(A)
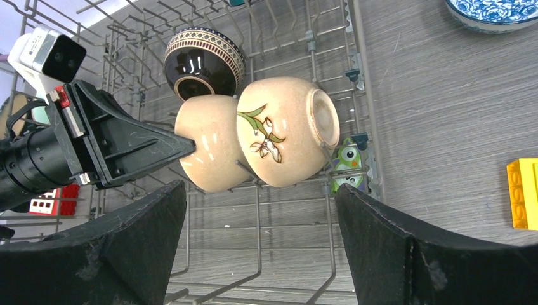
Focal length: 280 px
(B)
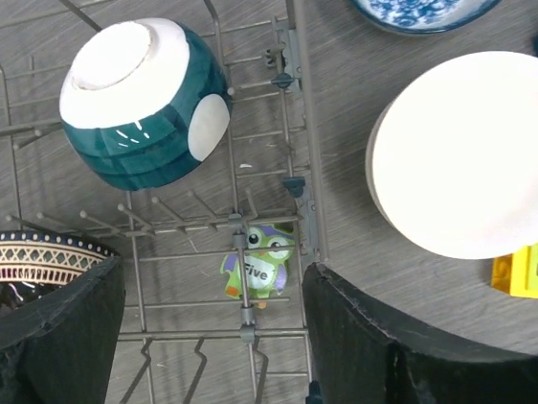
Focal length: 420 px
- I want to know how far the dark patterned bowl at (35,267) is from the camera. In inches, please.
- 10.8 in.
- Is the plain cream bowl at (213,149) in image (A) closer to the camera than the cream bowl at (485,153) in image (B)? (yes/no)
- No.
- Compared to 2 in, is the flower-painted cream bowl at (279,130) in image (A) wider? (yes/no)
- Yes.
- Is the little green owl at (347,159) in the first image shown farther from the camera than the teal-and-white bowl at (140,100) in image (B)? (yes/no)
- Yes.
